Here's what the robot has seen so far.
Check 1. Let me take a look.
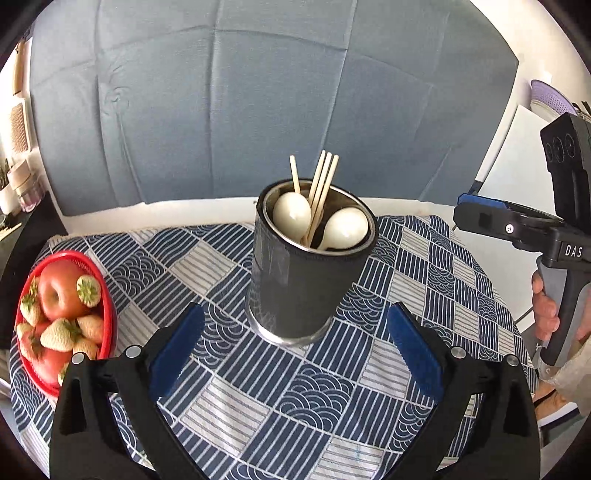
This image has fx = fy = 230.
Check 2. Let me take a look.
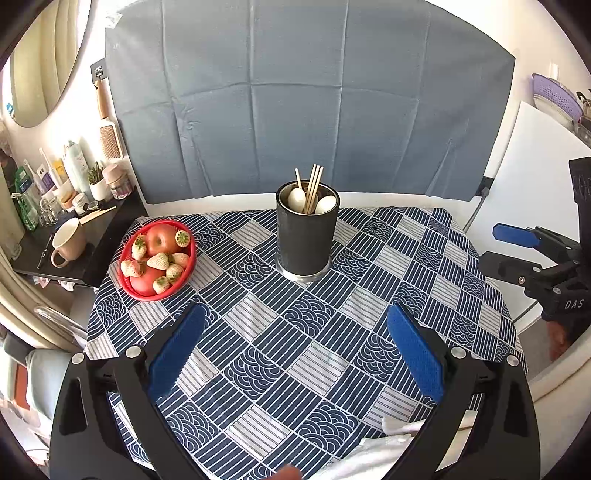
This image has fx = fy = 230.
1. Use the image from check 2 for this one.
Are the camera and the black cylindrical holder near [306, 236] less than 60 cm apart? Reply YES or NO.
YES
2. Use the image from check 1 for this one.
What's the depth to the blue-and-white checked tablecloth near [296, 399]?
Roughly 20.8 cm
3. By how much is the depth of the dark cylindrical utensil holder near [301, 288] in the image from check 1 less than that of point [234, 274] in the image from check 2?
27.0 cm
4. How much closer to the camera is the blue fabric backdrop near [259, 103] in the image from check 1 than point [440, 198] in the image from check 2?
36.5 cm
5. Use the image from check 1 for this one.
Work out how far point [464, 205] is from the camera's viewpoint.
Roughly 11.1 cm
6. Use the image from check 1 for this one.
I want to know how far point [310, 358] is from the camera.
Roughly 24.8 cm
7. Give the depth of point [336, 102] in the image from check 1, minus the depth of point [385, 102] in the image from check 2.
-11.8 cm
